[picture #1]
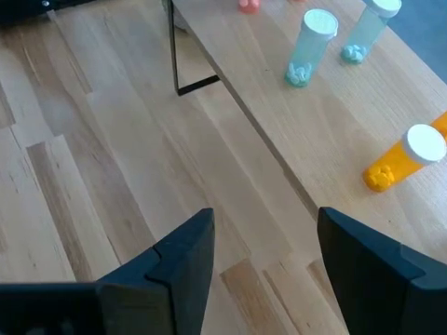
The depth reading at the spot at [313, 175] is 232 mm.
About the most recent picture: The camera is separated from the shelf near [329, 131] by 251 mm.
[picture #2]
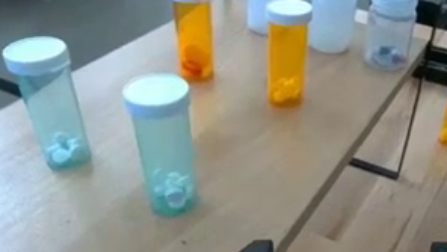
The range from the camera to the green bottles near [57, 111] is 255 mm.
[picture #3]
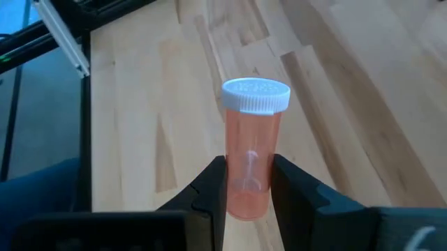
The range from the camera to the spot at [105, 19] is 435 mm.
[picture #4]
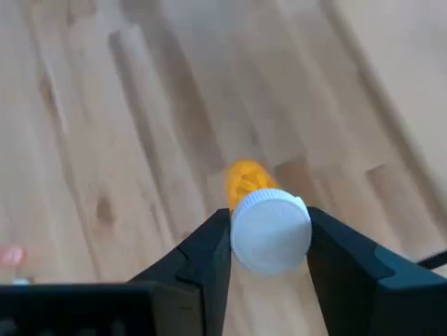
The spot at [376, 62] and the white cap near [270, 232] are 340 mm apart.
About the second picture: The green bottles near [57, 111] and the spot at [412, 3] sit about 234 mm from each other.
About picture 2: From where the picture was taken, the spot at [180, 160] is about 223 mm away.
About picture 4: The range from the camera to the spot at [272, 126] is 350 mm.
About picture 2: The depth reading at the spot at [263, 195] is 243 mm.
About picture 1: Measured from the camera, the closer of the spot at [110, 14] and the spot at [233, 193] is the spot at [233, 193].
